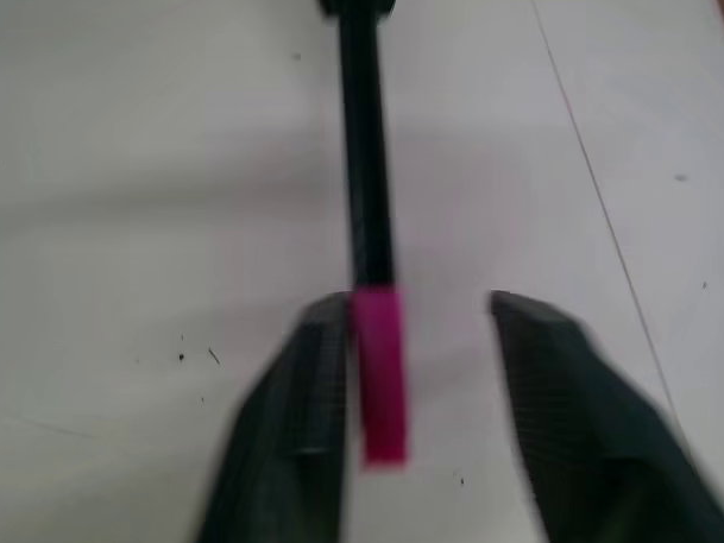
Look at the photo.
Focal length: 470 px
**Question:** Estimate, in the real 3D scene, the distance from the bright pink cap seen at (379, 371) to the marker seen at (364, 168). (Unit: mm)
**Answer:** 42 millimeters

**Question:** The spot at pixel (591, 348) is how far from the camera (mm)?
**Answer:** 75 millimeters

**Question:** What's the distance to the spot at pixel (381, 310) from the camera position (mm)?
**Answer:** 98 millimeters

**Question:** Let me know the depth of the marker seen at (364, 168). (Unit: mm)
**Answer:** 98 millimeters

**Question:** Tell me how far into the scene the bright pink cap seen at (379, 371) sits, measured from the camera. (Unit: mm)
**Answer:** 97 millimeters

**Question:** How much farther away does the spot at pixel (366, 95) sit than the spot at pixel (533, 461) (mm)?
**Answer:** 20 millimeters

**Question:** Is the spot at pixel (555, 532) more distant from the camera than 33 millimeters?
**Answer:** Yep

